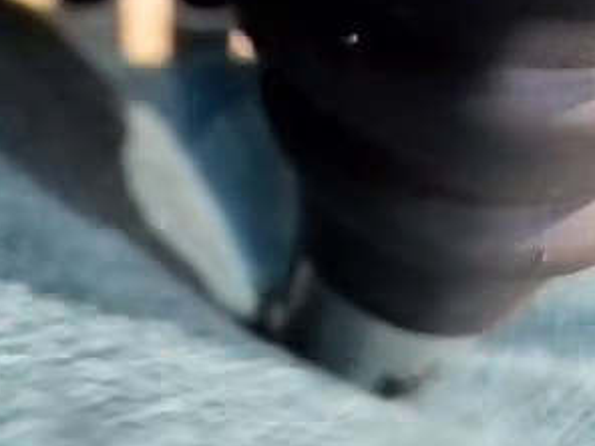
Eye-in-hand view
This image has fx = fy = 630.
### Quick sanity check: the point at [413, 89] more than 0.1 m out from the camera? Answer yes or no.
No.

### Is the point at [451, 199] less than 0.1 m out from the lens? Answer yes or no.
Yes.

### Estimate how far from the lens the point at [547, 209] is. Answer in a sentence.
From where the picture was taken, the point at [547, 209] is about 0.074 m away.

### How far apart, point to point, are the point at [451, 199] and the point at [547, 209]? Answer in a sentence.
The vector from the point at [451, 199] to the point at [547, 209] has a length of 0.011 m.

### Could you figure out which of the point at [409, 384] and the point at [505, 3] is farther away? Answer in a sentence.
As for the point at [409, 384] and the point at [505, 3], the farther away is the point at [409, 384].

